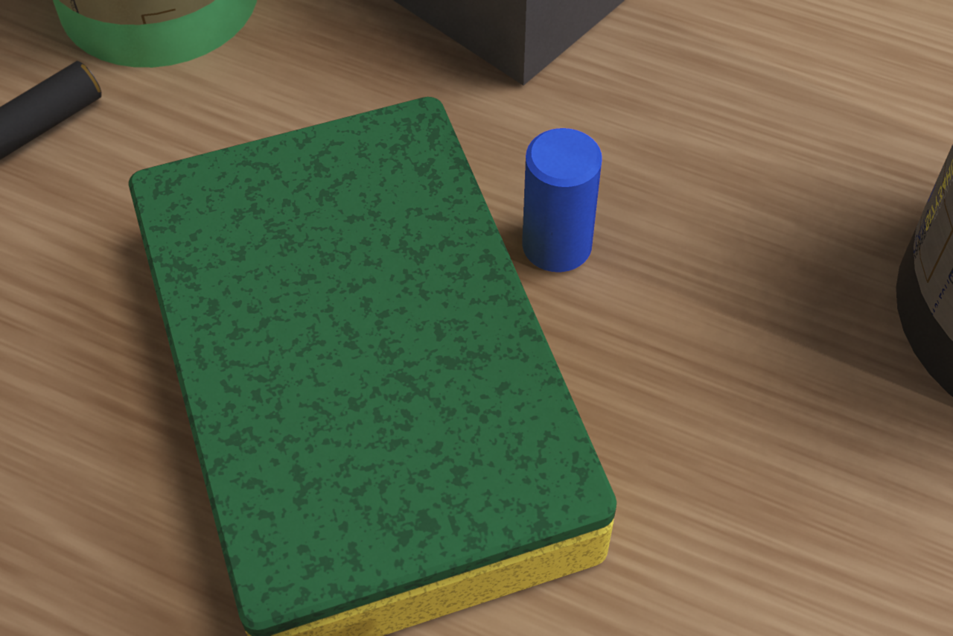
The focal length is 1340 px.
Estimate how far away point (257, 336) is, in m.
0.27
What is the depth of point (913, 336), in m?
0.29
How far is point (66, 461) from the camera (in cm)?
28.0
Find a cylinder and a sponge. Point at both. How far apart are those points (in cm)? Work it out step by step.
Cylinder: at (561, 199), depth ≈ 28.3 cm
Sponge: at (365, 378), depth ≈ 26.2 cm
Offset in the image plane ≈ 5.4 cm
Depth offset = 28.3 - 26.2 = 2.1 cm
Total distance = √(offset in the image plane² + depth offset²) = √(5.4² + 2.1²) = 5.8 cm
